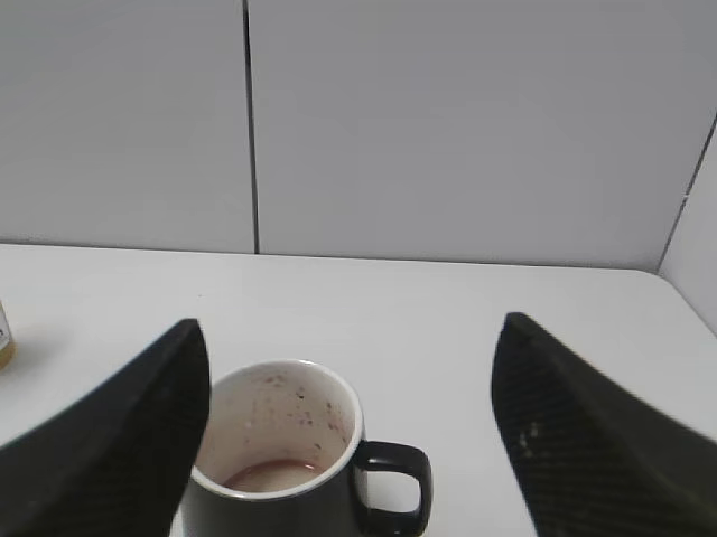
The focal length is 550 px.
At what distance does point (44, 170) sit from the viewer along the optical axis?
1.624ft

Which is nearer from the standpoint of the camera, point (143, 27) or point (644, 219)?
point (143, 27)

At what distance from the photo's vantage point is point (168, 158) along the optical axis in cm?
48.4

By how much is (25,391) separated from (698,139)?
544 millimetres

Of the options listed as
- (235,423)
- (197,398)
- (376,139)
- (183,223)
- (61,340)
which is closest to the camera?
(197,398)

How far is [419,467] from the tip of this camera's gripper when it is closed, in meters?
0.143

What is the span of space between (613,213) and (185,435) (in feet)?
1.560

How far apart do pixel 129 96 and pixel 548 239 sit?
38.8cm

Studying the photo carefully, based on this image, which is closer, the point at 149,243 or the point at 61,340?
the point at 61,340

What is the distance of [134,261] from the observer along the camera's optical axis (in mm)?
511

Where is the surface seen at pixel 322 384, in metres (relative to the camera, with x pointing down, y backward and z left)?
(0.068, -0.274, 0.019)

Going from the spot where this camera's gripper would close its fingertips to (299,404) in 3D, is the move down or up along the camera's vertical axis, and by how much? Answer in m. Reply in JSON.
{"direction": "down", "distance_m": 0.056}

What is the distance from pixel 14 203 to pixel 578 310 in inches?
20.30

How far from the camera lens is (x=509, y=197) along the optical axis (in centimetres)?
49.3

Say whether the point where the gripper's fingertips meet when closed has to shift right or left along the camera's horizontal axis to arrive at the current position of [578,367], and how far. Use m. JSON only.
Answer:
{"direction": "right", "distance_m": 0.039}

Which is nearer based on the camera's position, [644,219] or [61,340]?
[61,340]

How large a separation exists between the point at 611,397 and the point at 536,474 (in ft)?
0.080

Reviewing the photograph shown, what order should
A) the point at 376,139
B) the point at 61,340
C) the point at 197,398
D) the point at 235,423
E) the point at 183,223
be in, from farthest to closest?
the point at 183,223 > the point at 376,139 > the point at 61,340 > the point at 235,423 > the point at 197,398

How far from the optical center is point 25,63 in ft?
1.470

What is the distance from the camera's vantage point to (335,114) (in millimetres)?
461

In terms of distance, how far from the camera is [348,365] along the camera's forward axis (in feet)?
1.310

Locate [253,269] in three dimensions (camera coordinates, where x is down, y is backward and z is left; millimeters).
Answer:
(19, -507, 99)

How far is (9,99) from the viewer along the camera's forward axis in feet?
1.520

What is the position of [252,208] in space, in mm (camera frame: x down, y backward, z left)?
(-36, -506, 100)

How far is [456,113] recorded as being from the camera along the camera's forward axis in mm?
457

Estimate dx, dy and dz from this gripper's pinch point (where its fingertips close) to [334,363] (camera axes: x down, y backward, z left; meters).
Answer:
(0.058, -0.279, 0.018)

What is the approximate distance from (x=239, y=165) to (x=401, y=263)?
175mm
